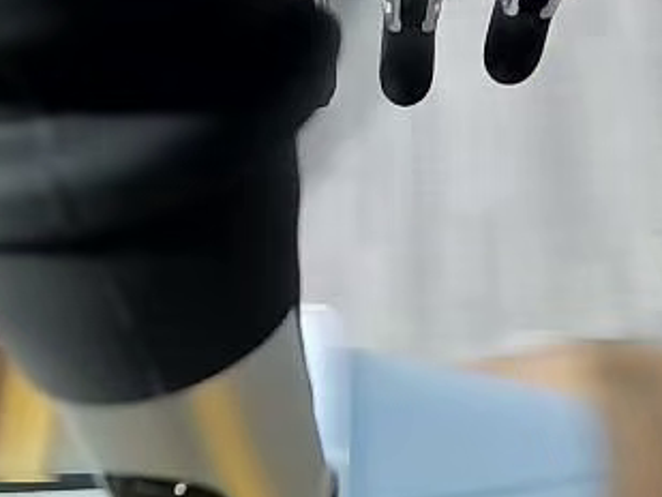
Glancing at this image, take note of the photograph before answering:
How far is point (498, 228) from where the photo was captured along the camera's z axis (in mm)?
965

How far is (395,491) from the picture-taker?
0.46m

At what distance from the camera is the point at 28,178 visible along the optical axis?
0.06 metres

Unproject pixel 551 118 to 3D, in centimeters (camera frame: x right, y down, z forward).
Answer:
(30.4, -17.9, 87.0)

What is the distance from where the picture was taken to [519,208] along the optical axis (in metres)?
0.92

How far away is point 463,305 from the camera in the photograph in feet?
3.38

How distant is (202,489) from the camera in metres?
0.12

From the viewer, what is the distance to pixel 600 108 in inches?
30.91

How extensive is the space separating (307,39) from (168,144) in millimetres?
18

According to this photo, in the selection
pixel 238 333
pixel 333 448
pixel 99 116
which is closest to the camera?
pixel 99 116

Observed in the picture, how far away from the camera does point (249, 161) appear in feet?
0.23

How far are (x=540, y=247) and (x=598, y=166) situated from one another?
0.14m

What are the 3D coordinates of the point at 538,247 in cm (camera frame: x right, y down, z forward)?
(28.4, -0.2, 87.5)

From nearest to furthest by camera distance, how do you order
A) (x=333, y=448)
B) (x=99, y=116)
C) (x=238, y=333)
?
1. (x=99, y=116)
2. (x=238, y=333)
3. (x=333, y=448)

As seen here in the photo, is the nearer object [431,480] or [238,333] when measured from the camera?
[238,333]

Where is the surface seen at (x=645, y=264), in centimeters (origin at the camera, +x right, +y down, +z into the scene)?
(34.8, 1.8, 70.5)

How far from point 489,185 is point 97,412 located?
0.95 metres

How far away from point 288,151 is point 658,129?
2.432 ft

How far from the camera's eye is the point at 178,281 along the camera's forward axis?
0.254ft
